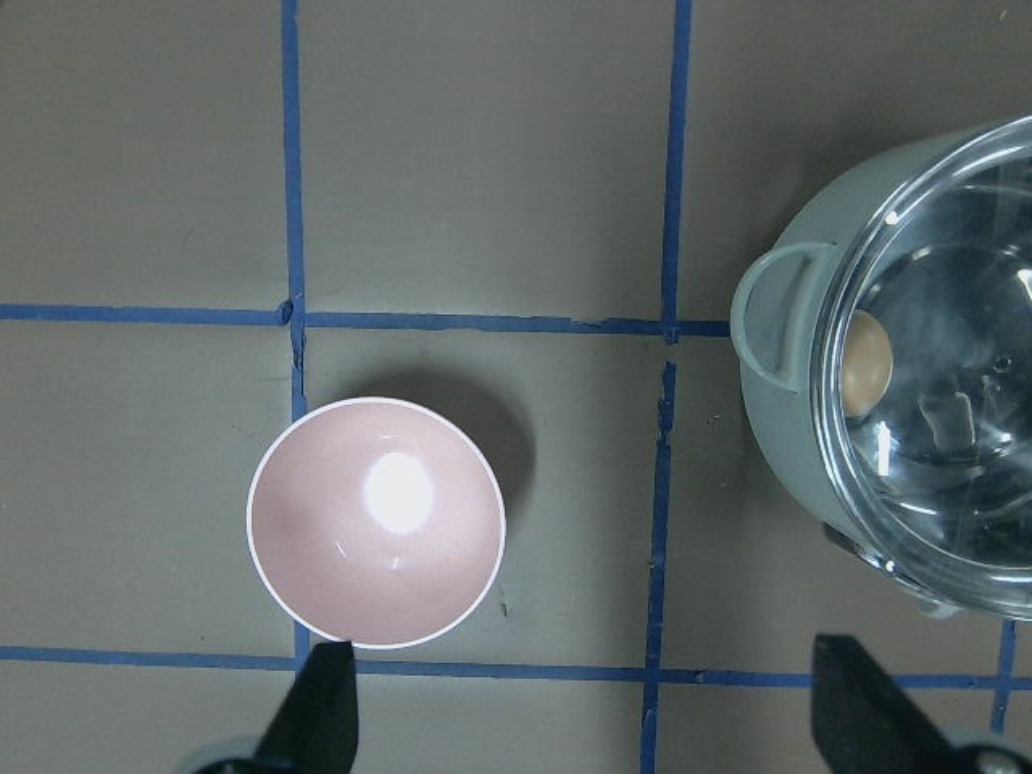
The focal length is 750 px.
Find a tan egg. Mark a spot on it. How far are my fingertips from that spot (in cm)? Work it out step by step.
Where the fingertips would meet: at (578, 658), depth ≈ 16.0 cm
Tan egg: at (865, 374), depth ≈ 40.1 cm
Ahead = object depth − fingertip depth = 40.1 − 16.0 = 24.1 cm
Right of the fingertips ≈ 17.2 cm
Down from the fingertips ≈ -6.6 cm
Distance = √(ahead² + right² + down²) = √(24.1² + 17.2² + (-6.6)²) = 30.3 cm
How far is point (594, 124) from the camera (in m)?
0.462
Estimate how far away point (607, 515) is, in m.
0.498
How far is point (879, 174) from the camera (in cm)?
36.9
